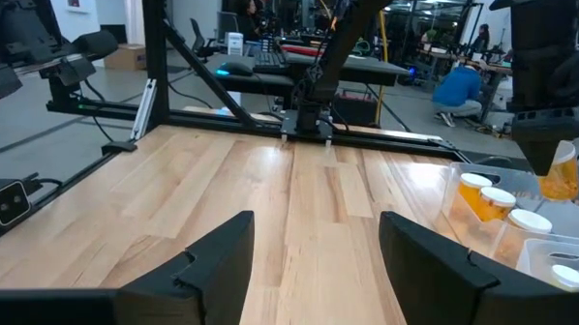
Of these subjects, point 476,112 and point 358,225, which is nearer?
point 358,225

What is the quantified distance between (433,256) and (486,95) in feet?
16.016

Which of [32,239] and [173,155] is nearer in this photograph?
[32,239]

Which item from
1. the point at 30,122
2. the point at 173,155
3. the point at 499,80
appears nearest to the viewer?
the point at 173,155

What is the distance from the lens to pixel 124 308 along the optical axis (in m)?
0.034

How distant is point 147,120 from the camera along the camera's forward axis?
702 mm

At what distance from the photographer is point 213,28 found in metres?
4.971

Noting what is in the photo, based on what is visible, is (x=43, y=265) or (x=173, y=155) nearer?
(x=43, y=265)

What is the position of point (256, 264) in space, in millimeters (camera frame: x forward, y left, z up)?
(372, 40, -122)

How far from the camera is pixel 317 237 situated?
16.96 inches

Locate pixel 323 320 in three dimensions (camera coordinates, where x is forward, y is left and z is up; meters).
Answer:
(0.311, -0.035, -0.160)

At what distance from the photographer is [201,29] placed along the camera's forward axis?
195.49 inches

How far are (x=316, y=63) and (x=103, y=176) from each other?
47.3 cm

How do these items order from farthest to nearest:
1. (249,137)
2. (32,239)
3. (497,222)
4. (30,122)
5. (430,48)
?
(430,48)
(30,122)
(249,137)
(497,222)
(32,239)

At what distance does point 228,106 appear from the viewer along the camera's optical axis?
0.749 metres

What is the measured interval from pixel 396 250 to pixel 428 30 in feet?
17.237

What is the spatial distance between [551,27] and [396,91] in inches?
213.17

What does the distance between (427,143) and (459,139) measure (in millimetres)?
2935

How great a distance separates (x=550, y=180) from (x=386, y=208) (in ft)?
0.725

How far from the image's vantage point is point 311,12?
12.738 ft

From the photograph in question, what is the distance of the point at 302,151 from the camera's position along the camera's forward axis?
71.2cm

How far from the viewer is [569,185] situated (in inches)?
15.03

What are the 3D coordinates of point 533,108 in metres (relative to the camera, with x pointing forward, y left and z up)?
(0.353, -0.280, 0.062)
